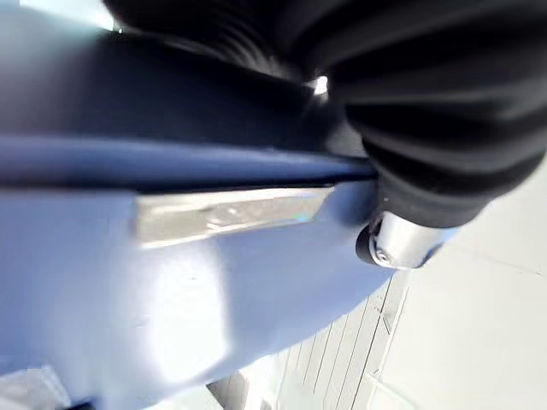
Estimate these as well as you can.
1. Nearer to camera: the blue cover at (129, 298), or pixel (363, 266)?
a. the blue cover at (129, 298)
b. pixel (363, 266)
a. the blue cover at (129, 298)
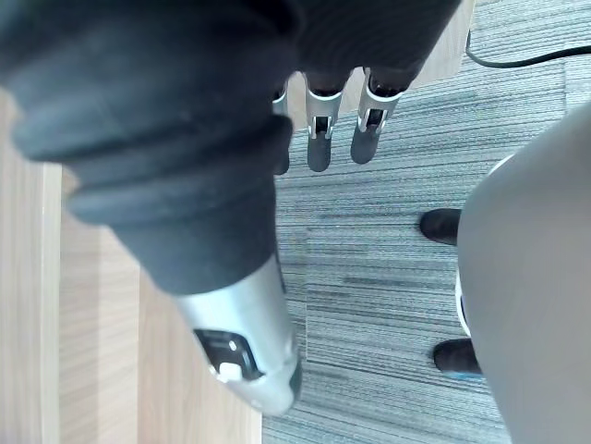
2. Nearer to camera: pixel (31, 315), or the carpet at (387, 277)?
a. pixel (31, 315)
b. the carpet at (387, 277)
a. pixel (31, 315)
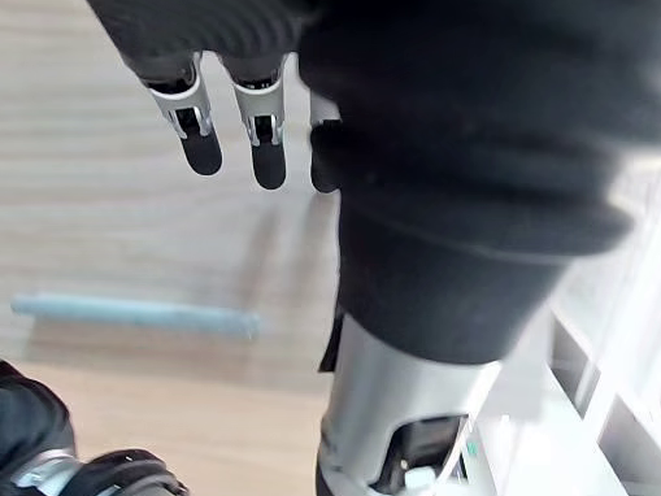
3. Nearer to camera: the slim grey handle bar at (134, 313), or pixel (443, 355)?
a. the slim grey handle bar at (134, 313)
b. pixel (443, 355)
b. pixel (443, 355)
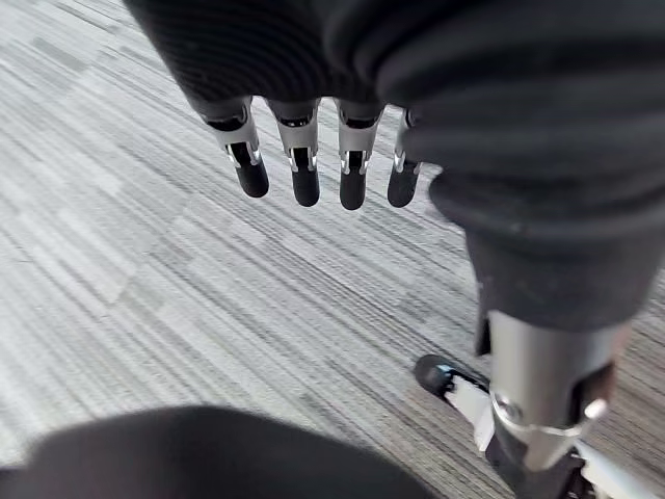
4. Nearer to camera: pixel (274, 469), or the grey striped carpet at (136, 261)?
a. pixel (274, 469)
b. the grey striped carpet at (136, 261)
a. pixel (274, 469)
